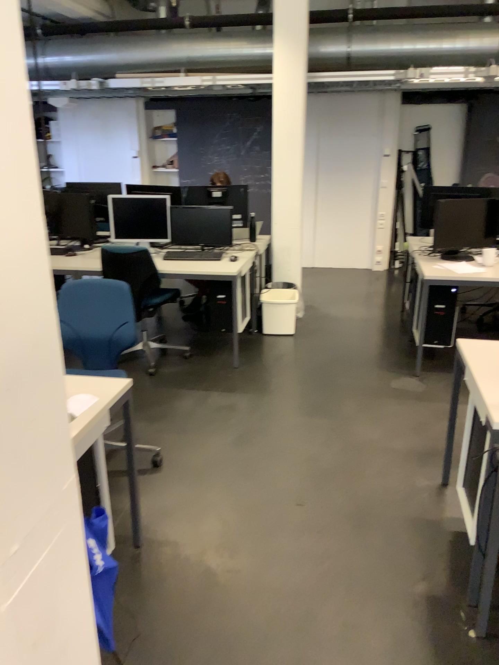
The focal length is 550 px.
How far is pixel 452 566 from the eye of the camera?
212cm

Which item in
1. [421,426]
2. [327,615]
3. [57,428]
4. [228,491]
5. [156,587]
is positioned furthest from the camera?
[421,426]

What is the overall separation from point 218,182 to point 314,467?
2.73 metres

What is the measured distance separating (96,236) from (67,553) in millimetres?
3614

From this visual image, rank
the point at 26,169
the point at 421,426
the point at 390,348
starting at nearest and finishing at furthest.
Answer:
the point at 26,169 < the point at 421,426 < the point at 390,348

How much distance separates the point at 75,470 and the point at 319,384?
230 centimetres

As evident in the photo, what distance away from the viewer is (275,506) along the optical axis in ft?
8.20

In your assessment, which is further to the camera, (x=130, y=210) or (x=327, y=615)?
(x=130, y=210)

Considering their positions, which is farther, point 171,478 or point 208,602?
point 171,478

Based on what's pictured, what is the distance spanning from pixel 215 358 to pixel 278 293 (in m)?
0.93

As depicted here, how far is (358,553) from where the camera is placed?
2.20 meters

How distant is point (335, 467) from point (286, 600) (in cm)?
92

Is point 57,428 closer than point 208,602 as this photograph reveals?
Yes

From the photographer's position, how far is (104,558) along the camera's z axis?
5.11ft

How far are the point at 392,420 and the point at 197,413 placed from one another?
3.84ft

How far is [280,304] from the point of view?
4.75 m

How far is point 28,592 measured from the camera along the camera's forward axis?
3.54 feet

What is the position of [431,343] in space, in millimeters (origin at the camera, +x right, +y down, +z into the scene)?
(1332, 129, 4023)

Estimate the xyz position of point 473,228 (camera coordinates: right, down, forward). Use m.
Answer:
(1.79, -0.77, 4.39)

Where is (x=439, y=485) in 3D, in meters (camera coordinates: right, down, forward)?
(0.91, 0.76, 2.63)

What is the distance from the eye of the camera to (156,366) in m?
4.01

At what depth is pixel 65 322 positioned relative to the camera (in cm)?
282

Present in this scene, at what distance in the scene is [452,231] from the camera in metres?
4.26
